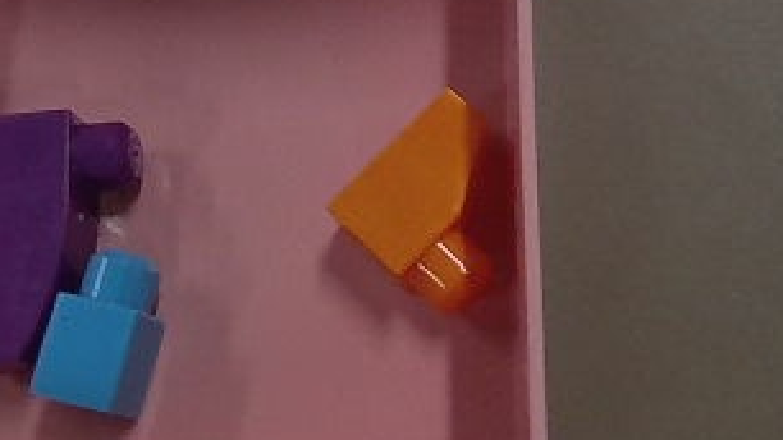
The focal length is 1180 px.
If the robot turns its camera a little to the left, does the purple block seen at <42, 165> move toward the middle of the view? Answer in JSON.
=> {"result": "yes"}
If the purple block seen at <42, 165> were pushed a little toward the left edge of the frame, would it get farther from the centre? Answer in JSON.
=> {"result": "yes"}
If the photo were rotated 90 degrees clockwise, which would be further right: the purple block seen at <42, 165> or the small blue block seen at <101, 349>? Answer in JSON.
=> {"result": "the purple block"}
